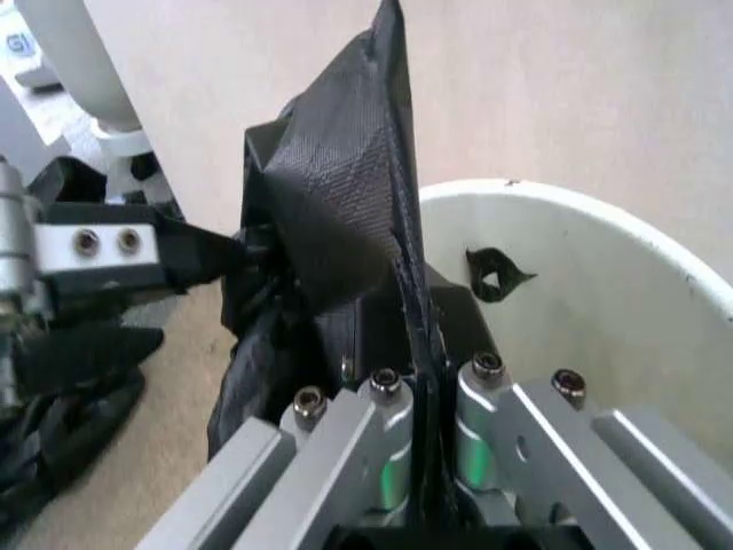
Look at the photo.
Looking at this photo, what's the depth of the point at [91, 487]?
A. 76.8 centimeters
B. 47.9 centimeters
B

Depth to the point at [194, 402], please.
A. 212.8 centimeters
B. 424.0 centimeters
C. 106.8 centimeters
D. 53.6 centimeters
D

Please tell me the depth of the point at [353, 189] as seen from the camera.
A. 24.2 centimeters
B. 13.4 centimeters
B

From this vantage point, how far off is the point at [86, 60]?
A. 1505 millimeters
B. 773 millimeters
B

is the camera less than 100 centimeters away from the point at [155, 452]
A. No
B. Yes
B

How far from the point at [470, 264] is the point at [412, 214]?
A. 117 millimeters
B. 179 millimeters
B

